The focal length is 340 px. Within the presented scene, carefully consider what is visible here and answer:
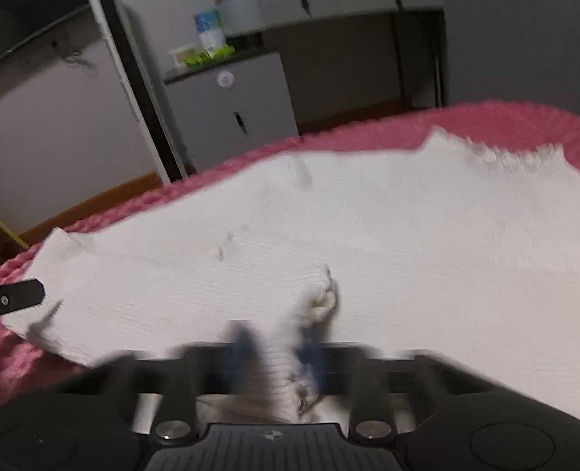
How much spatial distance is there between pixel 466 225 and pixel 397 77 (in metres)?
1.727

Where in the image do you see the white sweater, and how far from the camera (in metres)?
(360, 238), 0.222 metres

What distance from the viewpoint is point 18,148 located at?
4.313 ft

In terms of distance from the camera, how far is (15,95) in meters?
1.170

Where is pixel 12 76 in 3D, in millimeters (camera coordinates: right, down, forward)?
(-1328, -800, 1106)

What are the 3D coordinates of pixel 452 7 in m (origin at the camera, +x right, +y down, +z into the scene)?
(0.674, -0.941, 1.052)

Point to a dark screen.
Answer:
(9, 33)

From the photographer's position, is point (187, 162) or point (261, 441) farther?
point (187, 162)

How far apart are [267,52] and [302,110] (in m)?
0.587

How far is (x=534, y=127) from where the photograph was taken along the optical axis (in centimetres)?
30.5

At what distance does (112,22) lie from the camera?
0.955 metres

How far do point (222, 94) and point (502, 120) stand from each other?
95.9cm

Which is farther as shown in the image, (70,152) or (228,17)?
(70,152)

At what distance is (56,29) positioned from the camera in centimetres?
107.6

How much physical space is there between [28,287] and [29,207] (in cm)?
185.1

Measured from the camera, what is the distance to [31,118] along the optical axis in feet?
4.159

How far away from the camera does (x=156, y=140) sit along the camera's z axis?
1.268m

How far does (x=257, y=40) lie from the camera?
1.092 metres

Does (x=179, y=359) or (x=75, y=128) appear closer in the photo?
(x=179, y=359)
